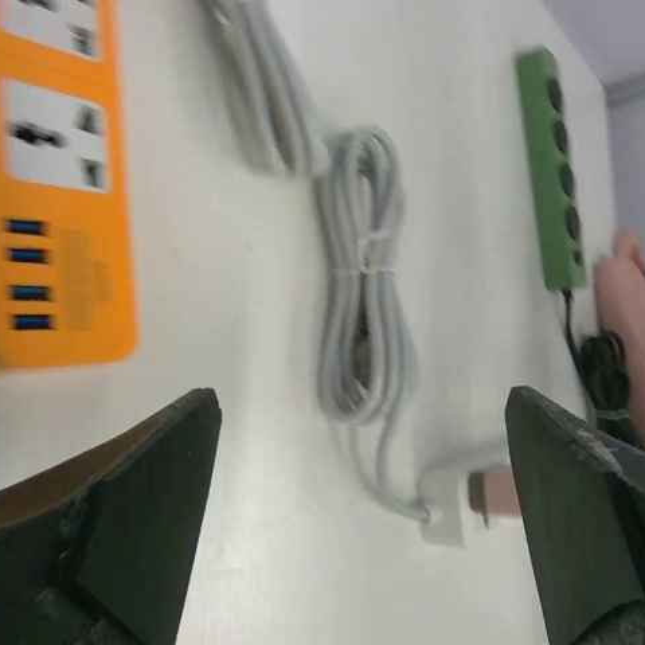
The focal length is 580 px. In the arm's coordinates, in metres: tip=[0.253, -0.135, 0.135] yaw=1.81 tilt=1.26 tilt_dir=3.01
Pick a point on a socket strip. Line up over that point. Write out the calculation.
Socket strip: pixel (45, 285)
Spot straight below the gripper: (120, 414)
Gap right in the picture ≈ -0.045 m
Gap up in the picture ≈ 0.040 m
Picture right, in the arm's axes = (cos(yaw), sin(yaw)) = (cos(1.81), sin(1.81)) = (-0.237, 0.972)
Picture up, in the arm's axes = (-sin(yaw), cos(yaw)) = (-0.972, -0.237)
Move = gap right × picture right + gap up × picture up = -0.045 × (-0.237, 0.972) + 0.040 × (-0.972, -0.237) = (-0.028, -0.053) m
Target = tip + move = (0.253, -0.135) + (-0.028, -0.053) = (0.225, -0.188) m
Length of the move = √((-0.028)² + (-0.053)²) = 0.060 m
Already lined up (within 0.02 m)? 0.060 ≥ 0.02, so no
